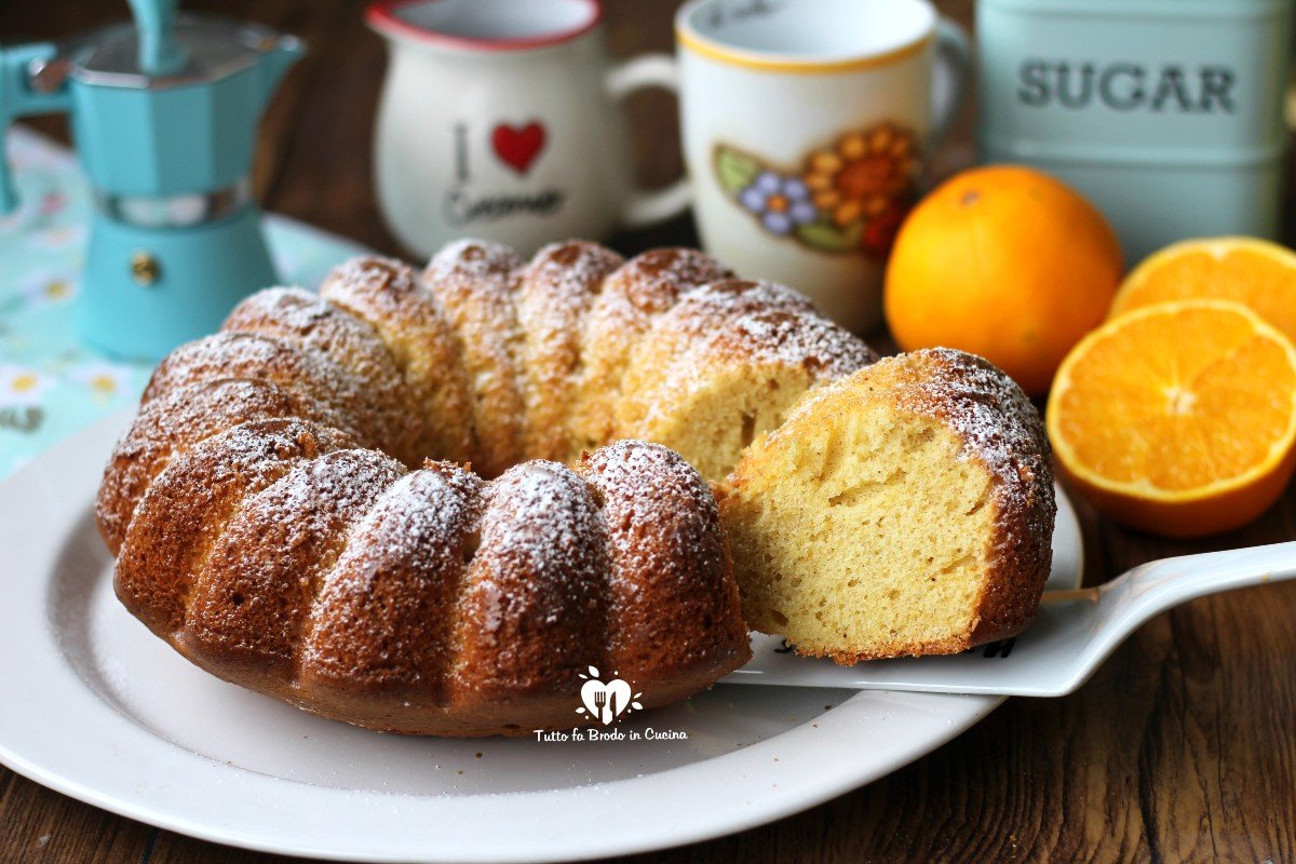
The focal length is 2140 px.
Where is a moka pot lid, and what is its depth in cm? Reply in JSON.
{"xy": [189, 35], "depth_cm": 75.6}
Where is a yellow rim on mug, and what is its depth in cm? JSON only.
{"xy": [797, 64], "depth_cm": 72.2}
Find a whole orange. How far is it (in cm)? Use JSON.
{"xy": [1003, 271], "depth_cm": 68.9}
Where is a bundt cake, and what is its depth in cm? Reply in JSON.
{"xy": [543, 487], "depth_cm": 52.3}
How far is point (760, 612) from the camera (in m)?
0.548
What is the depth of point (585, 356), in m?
0.623
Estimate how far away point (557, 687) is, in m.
0.509
